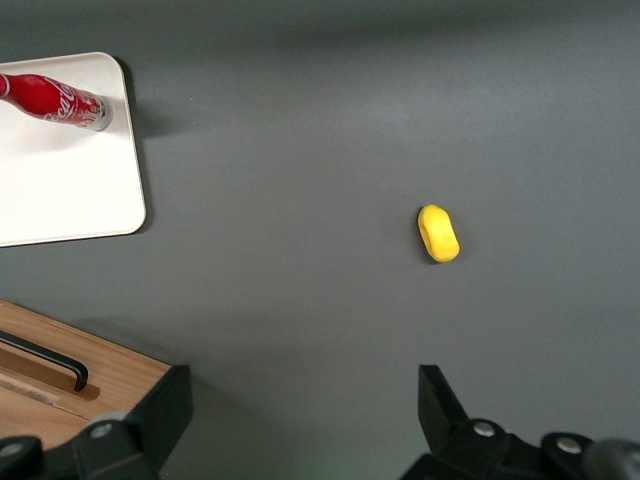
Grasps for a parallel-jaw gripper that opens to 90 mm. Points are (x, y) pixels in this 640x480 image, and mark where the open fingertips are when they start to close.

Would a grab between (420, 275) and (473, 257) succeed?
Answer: No

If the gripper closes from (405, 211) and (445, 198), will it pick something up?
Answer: No

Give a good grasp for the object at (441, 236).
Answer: [[415, 240], [454, 225]]

